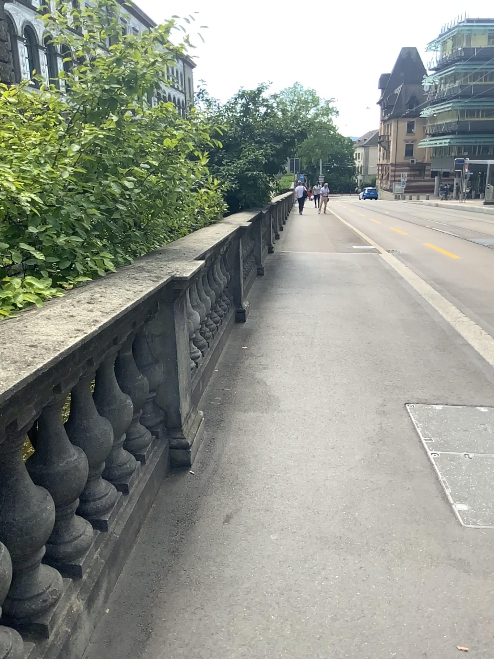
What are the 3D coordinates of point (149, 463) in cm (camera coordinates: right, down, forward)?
(-44, 64, 248)

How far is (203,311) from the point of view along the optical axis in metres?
4.11

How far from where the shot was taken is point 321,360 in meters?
4.59

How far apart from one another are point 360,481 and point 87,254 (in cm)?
174

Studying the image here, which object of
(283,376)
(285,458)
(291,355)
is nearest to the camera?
(285,458)

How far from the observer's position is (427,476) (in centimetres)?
284

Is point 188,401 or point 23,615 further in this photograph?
point 188,401

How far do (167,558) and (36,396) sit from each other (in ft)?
3.97

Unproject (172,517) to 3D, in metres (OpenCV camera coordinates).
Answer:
(-0.33, 0.88, 2.48)

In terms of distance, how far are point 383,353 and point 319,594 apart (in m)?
2.95

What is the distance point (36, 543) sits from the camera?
152 centimetres

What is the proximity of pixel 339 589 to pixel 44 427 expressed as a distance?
1229 mm

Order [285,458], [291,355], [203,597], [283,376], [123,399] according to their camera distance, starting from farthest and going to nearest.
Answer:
1. [291,355]
2. [283,376]
3. [285,458]
4. [123,399]
5. [203,597]

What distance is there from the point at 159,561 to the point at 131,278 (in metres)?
1.19

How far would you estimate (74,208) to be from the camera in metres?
2.62

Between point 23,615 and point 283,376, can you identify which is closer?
point 23,615

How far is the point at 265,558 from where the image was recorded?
2203mm

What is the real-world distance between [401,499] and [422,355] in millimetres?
2205

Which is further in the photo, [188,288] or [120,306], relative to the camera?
[188,288]

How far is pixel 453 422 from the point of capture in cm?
348

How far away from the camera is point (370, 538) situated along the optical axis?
234 cm

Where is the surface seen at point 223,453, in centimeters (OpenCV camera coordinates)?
(-13, 74, 309)

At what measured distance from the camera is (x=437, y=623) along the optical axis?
189 centimetres
